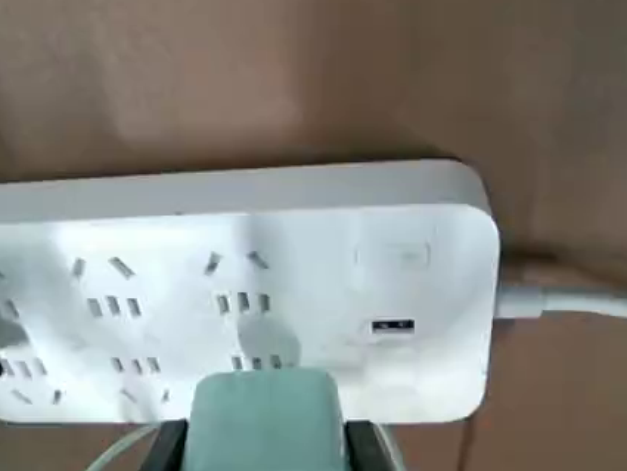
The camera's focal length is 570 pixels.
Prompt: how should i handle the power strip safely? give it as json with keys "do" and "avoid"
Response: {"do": "hold it by the plastic casing with dry hands", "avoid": "poking anything into the slots or yanking the cord"}

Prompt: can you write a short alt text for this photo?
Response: a white power strip lies on a brown surface with a pale green gripper pad in front of it.

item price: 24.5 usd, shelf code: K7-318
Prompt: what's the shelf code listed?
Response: the shelf code is K7-318.

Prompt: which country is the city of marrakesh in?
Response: marrakesh is in morocco.

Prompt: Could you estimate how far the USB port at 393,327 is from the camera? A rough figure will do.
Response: 172mm

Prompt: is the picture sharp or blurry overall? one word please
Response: blurry

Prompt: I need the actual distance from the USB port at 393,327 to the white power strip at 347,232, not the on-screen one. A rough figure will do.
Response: 36mm

